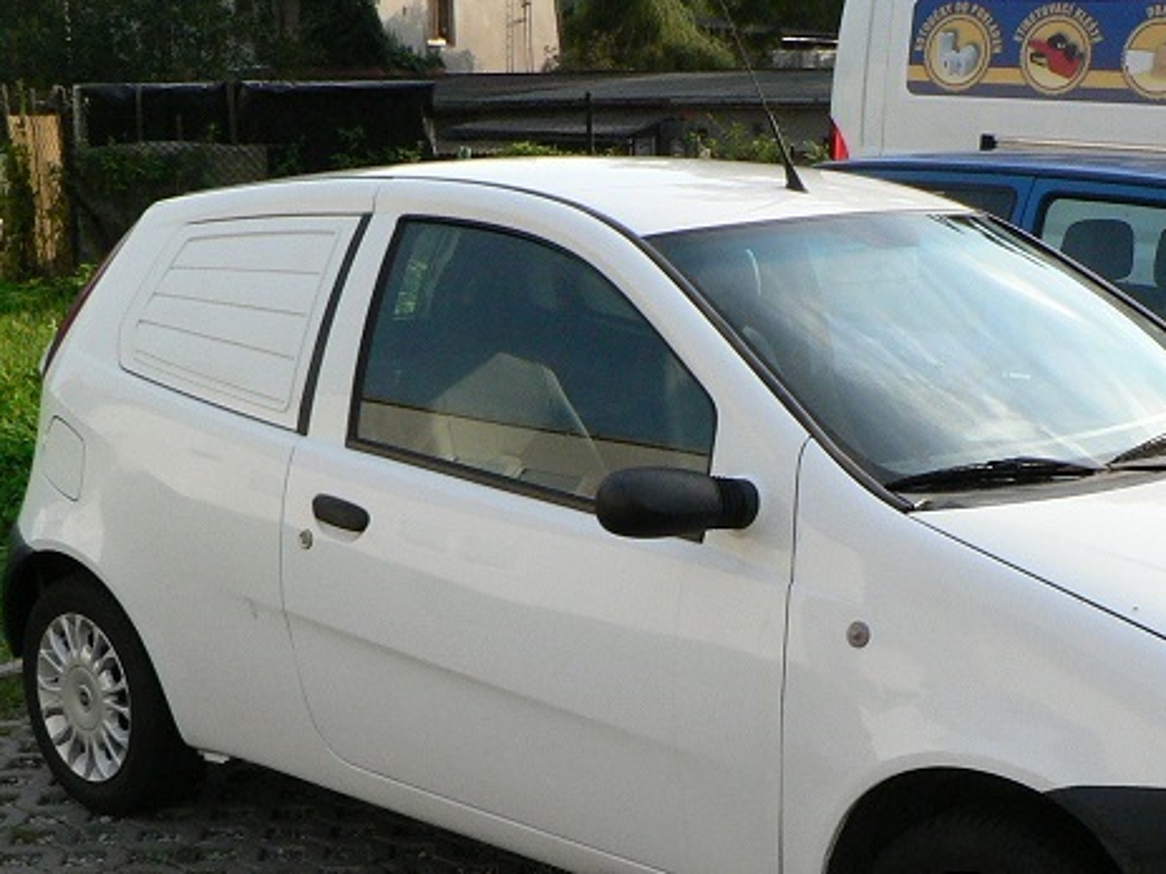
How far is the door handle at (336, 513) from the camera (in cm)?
384.0
